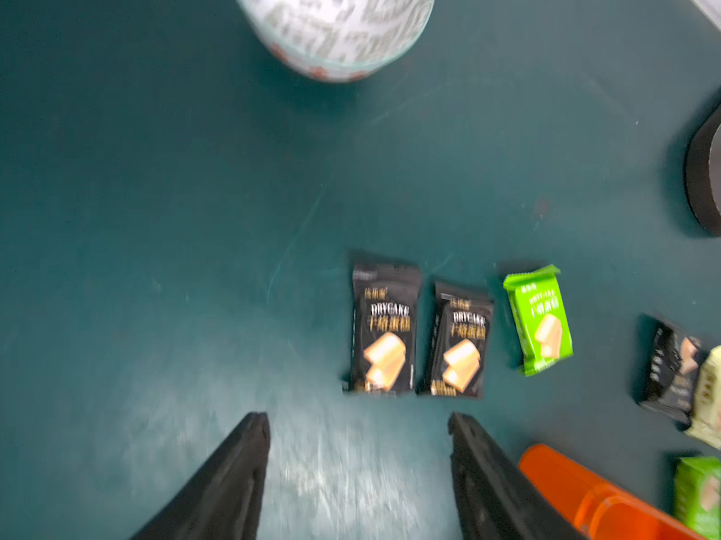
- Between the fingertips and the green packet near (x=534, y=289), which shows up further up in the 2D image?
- the green packet near (x=534, y=289)
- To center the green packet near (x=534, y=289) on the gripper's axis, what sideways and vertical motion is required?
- right by 135 millimeters, down by 36 millimeters
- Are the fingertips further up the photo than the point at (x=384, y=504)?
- yes
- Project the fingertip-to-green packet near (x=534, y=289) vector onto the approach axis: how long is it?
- 138 millimeters
